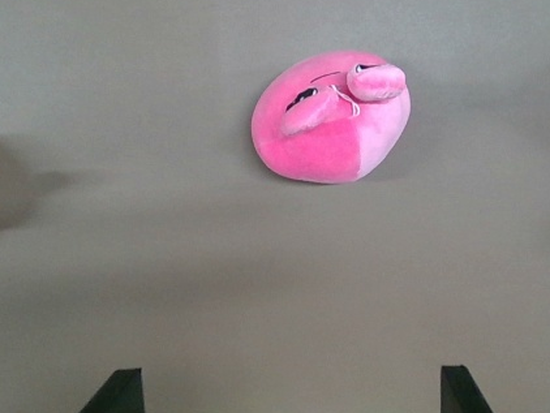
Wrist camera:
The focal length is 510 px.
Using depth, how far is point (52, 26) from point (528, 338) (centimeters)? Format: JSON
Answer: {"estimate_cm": 77.1}
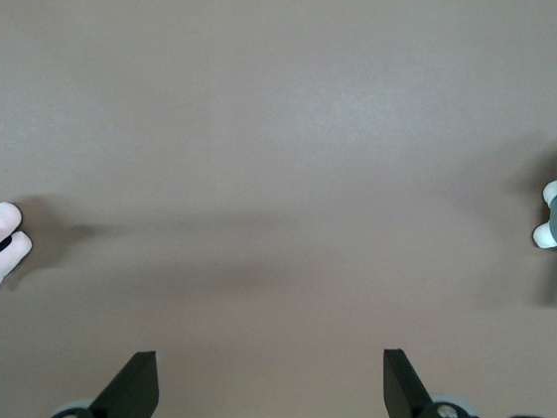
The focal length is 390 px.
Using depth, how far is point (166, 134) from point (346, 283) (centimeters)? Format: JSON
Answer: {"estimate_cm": 38.0}
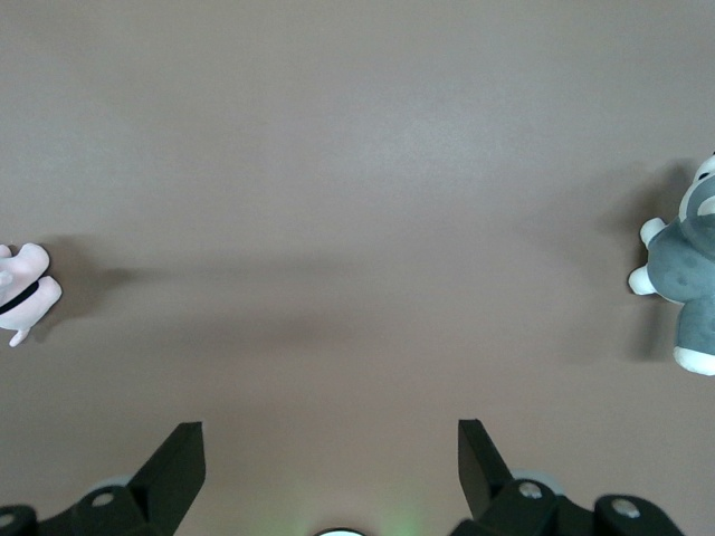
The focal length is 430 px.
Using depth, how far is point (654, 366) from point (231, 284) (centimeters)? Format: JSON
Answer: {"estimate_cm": 64.5}
